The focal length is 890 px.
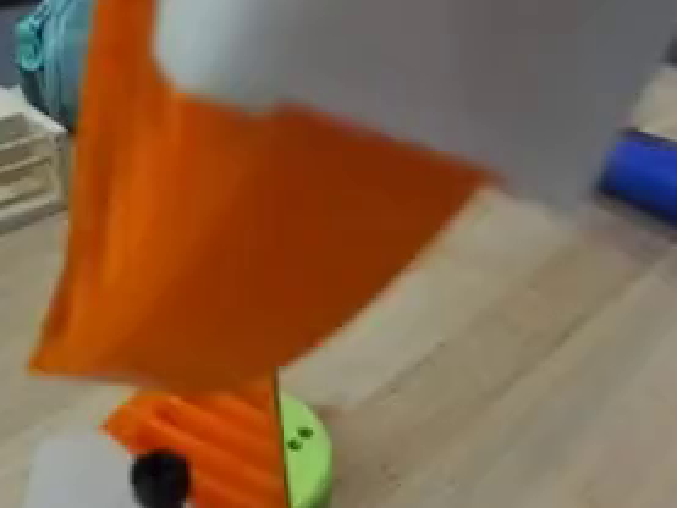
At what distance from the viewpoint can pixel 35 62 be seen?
592 mm

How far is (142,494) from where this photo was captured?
107 millimetres

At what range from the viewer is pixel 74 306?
10.8 centimetres

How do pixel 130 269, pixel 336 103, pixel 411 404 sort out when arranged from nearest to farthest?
pixel 336 103
pixel 130 269
pixel 411 404

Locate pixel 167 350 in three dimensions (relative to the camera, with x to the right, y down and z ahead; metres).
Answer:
(-0.019, 0.011, 0.099)

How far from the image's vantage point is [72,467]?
12.6 cm

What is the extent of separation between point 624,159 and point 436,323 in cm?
19.8

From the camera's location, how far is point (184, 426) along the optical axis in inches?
5.43

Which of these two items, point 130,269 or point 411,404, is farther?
point 411,404

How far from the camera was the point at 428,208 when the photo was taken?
80mm

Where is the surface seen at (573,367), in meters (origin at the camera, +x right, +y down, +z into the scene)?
(0.119, 0.058, 0.457)

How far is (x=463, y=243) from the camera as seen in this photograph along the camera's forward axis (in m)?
0.55

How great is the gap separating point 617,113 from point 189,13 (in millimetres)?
36

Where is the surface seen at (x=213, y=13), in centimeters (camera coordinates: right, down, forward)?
(-0.9, -1.7, 6.5)

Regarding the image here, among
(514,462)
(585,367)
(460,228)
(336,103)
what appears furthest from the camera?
(460,228)

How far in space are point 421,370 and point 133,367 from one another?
0.35 meters

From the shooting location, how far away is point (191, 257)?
86 millimetres

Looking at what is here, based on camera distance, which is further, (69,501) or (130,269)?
(69,501)

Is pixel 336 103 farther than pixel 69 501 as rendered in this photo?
No

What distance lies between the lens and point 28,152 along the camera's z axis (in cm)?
52.2

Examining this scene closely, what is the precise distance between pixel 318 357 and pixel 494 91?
378 mm

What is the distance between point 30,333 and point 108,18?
33.4 centimetres
